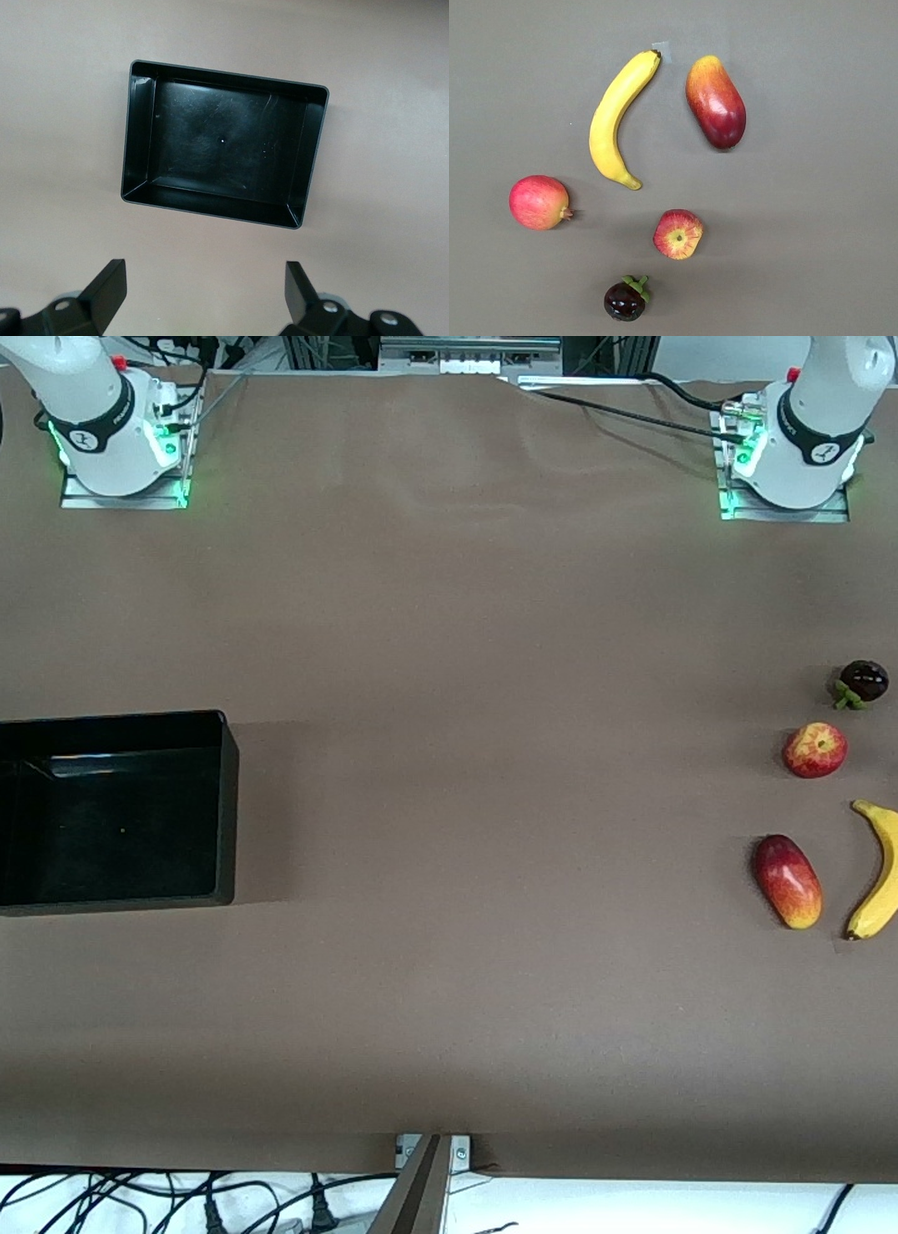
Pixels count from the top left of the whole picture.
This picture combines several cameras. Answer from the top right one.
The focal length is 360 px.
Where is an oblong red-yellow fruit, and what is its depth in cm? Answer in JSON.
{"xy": [716, 101], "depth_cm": 45.1}
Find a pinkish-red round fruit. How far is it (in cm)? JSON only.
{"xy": [540, 201], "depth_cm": 47.5}
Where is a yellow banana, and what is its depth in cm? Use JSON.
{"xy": [618, 117], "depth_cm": 48.8}
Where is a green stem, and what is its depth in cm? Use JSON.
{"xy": [637, 286], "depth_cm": 53.4}
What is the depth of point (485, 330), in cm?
59.6
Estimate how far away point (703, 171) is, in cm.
52.5
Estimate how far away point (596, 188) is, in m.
0.54
